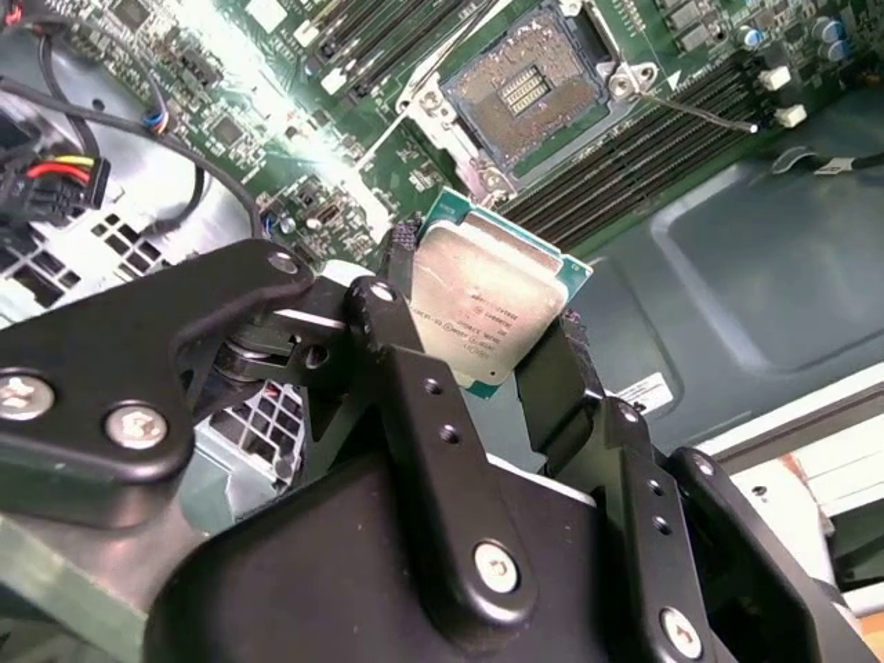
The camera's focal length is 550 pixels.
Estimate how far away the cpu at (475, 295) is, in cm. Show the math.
Actual size ≈ 4.1 cm
Endpoints: (414, 259), (540, 335)
Apparent size = √((540 - 414)² + (335 - 259)²) = 147 px
Depth = focal length × actual size / apparent size = 550 × 4.1 / 147 = 15.3 cm
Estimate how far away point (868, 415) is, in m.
0.156
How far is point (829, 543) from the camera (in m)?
0.451
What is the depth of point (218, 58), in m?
0.242
